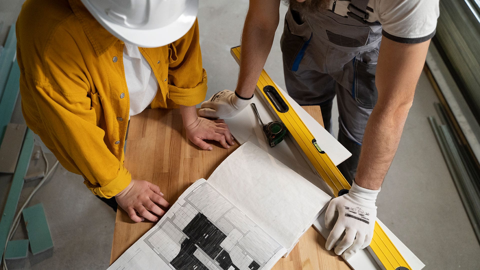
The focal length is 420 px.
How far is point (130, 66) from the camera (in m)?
1.019
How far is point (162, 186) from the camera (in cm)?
113.8
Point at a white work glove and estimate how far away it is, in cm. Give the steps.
Position in the image: (352, 221)
Edge pixels: (339, 254), (362, 187)
Size in the image = √((362 − 339)² + (254 − 187)²) = 71 px
Actual size ≈ 17.8 cm
Depth = focal length × actual size ÷ size in the image = 420 × 17.8 ÷ 71 = 105.3 cm
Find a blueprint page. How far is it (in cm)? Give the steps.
Position in the image: (270, 192)
Edge pixels: (223, 161), (312, 222)
Size in the image = √((312 − 223)² + (222 − 161)²) = 108 px
Actual size ≈ 28.6 cm
Depth = focal length × actual size ÷ size in the image = 420 × 28.6 ÷ 108 = 111.2 cm
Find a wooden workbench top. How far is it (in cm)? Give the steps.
Position in the image: (183, 169)
Edge pixels: (127, 144), (348, 267)
Size in the image = √((348 − 127)² + (267 − 144)²) = 253 px
Actual size ≈ 71.2 cm
Depth = focal length × actual size ÷ size in the image = 420 × 71.2 ÷ 253 = 118.2 cm
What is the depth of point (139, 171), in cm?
116.3
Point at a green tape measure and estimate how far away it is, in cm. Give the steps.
Position in the image: (272, 129)
Edge pixels: (251, 103), (281, 141)
Size in the image = √((281 − 251)² + (141 − 103)²) = 48 px
Actual size ≈ 14.0 cm
Depth = focal length × actual size ÷ size in the image = 420 × 14.0 ÷ 48 = 122.5 cm
